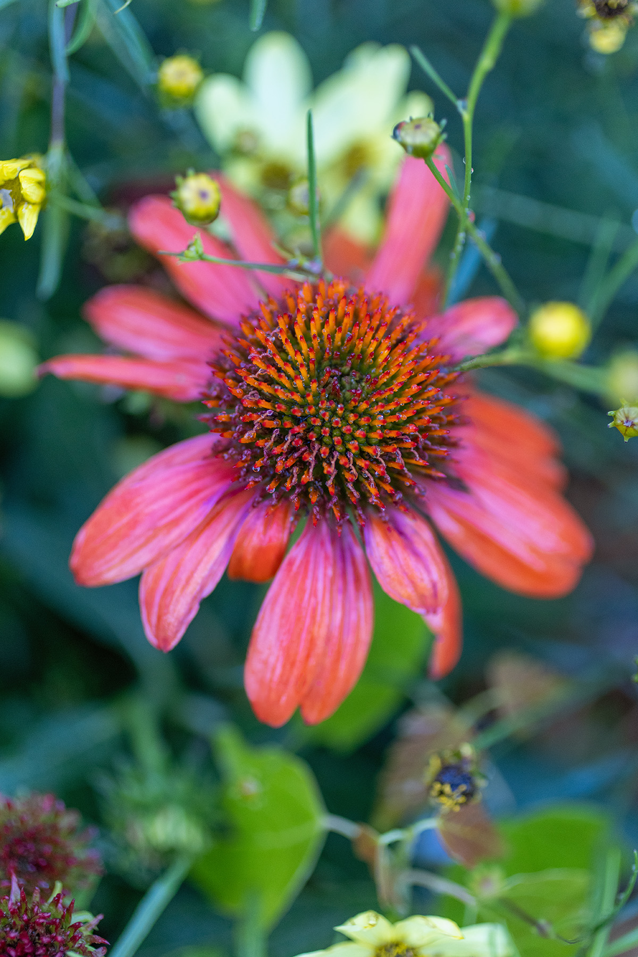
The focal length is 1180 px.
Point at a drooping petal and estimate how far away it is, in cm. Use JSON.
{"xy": [312, 629], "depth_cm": 16.7}
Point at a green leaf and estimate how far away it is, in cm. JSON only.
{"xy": [262, 831], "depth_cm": 20.4}
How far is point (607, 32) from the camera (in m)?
0.17
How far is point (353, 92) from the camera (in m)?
0.23
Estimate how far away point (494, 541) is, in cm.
19.0
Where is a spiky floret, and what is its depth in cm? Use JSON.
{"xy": [332, 400], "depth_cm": 16.7}
